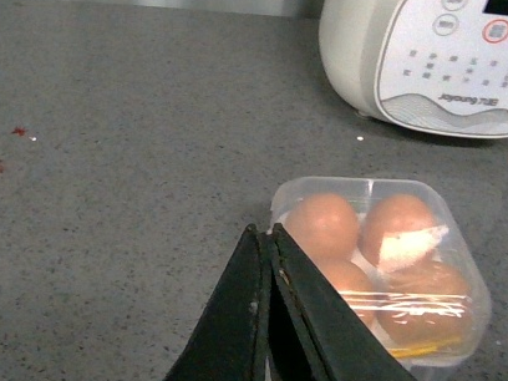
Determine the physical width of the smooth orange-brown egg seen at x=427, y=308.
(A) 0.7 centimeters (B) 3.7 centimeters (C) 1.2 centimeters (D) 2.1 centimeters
(B)
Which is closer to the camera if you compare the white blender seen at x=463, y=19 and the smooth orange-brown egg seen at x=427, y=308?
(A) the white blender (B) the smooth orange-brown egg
(B)
